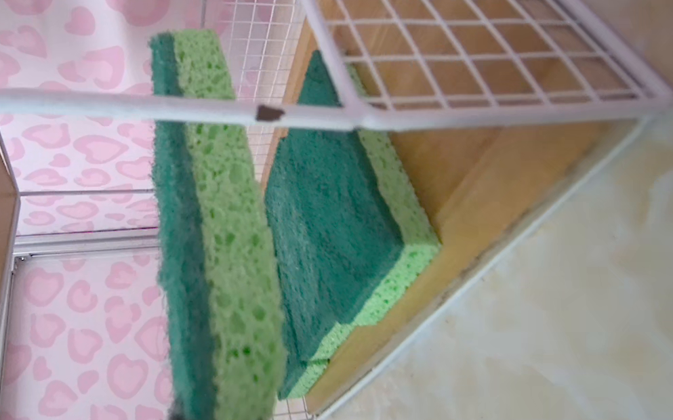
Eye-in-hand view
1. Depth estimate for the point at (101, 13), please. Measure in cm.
39.4 centimetres.
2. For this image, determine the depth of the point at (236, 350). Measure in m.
0.083 metres.
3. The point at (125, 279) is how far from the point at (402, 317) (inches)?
29.6 inches.
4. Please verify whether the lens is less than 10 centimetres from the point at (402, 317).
No.
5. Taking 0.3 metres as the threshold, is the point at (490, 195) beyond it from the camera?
No.
